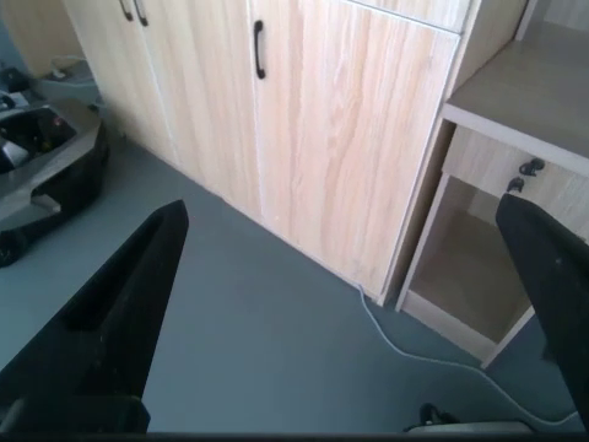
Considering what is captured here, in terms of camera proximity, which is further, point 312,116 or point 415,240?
point 415,240

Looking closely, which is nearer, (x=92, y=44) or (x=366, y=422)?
(x=366, y=422)

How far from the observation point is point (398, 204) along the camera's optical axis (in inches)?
31.32

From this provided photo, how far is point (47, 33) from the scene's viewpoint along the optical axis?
62.93 inches

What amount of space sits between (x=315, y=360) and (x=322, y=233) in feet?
0.996

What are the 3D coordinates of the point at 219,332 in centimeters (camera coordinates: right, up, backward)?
(-18.7, -27.6, -100.7)

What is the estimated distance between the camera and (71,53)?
1687mm

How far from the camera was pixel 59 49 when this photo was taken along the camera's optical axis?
1.648 metres

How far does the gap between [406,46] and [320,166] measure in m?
0.316

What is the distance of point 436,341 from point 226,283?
558mm

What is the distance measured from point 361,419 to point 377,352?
15.7 centimetres

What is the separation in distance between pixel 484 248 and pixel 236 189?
0.676 m

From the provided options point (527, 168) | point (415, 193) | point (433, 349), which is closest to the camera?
point (527, 168)

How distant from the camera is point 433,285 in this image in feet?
3.209

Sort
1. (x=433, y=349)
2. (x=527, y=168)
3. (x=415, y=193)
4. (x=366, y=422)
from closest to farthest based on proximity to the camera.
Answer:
(x=527, y=168)
(x=415, y=193)
(x=366, y=422)
(x=433, y=349)

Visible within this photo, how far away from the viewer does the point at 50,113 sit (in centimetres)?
124.2

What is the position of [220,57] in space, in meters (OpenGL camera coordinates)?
(-0.158, 0.349, -0.874)

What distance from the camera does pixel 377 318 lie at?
1031 mm

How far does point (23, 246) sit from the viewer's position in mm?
1142

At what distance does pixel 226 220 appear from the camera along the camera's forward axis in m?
1.208

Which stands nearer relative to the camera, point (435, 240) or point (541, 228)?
point (541, 228)

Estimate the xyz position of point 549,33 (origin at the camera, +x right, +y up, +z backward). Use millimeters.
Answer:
(486, 357, -769)

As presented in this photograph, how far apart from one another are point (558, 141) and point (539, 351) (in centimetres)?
63.1
